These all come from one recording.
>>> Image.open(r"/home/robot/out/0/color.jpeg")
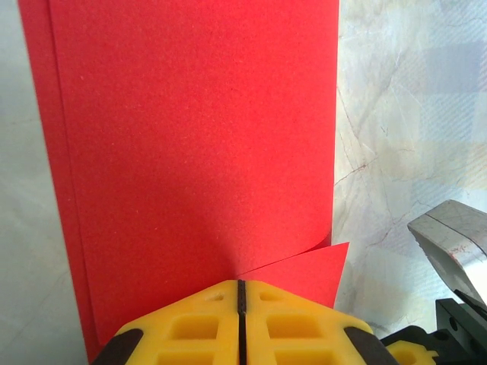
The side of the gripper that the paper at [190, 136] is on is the left.
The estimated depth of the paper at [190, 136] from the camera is 7.5 centimetres.
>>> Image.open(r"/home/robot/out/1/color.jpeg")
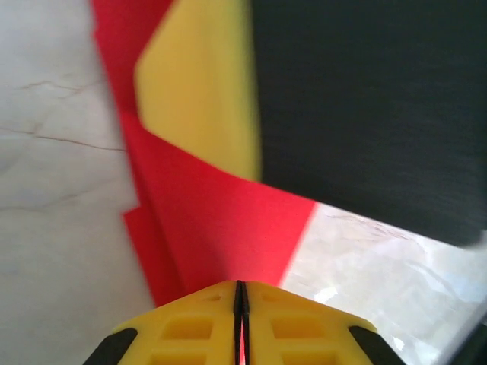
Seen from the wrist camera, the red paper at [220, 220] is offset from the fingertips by 0.7 centimetres left.
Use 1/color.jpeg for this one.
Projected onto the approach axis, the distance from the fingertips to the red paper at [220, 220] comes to 1.6 centimetres.
